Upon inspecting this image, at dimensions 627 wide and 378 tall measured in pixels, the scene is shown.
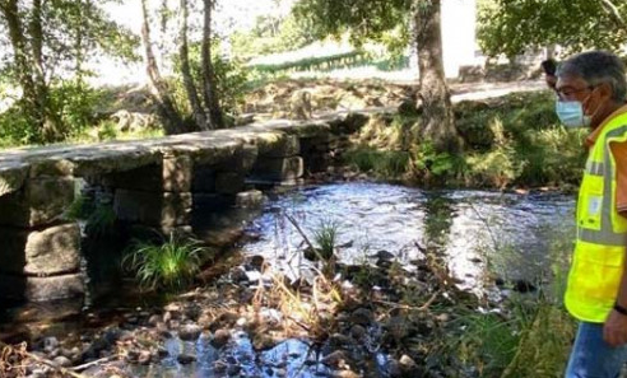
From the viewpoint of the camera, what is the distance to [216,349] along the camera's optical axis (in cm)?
541

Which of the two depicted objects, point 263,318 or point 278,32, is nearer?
point 263,318

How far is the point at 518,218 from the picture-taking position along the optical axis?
10.1m

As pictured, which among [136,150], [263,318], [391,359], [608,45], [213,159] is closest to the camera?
[391,359]

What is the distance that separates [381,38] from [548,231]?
11.6m

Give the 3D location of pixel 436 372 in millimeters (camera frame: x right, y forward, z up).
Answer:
(899, 4676, -1343)

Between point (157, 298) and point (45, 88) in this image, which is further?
point (45, 88)

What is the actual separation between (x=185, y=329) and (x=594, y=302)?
3.95 meters

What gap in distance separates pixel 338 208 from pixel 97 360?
268 inches

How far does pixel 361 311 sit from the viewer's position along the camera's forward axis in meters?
5.87

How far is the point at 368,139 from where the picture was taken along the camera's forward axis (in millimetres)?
16550

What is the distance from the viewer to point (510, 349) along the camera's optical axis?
416 centimetres

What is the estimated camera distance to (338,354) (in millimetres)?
5046

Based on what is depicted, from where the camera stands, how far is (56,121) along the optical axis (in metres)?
15.6

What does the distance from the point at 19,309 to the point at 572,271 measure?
5.68 m

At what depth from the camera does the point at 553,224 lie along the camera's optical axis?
9554 mm

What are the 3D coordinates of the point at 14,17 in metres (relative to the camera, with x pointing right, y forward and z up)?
(-6.60, 14.86, 3.78)

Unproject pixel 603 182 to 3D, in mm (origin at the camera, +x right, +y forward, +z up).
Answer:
(1199, 2676, 25)

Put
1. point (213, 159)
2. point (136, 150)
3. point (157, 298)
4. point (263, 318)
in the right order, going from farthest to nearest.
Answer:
point (213, 159)
point (136, 150)
point (157, 298)
point (263, 318)

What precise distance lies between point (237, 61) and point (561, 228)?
37.4 ft

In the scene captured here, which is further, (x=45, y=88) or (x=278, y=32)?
(x=278, y=32)

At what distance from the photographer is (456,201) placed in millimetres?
11984

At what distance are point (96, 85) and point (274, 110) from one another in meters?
6.56
